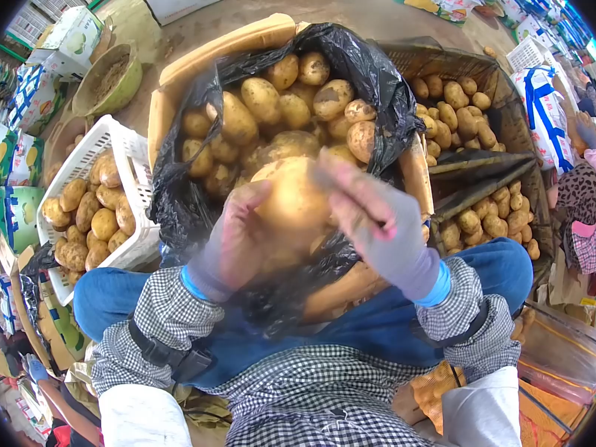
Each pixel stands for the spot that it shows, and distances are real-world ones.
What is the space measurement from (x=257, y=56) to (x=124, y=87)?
2.233 feet

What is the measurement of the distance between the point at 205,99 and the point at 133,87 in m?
0.700

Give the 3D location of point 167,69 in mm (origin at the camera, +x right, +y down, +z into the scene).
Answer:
(-264, -313, 329)

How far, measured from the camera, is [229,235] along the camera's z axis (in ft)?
0.656

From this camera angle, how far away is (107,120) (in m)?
0.389

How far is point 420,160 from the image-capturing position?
31.3cm

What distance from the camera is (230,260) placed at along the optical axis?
21.1 centimetres

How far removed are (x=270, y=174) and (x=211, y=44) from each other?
0.340 meters

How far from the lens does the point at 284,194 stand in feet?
0.683

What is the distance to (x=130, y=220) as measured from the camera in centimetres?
47.6

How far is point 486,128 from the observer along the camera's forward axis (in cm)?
52.6

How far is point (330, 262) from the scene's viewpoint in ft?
1.001

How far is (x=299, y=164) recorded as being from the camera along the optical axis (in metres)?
0.205

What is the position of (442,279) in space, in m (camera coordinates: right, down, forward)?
(0.150, 0.059, 0.199)

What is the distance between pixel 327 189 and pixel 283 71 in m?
0.301

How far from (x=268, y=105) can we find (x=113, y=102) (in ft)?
2.536

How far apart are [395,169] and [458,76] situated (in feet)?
2.414

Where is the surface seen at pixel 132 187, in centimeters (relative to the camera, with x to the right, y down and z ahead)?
(-36.5, -8.0, 40.4)
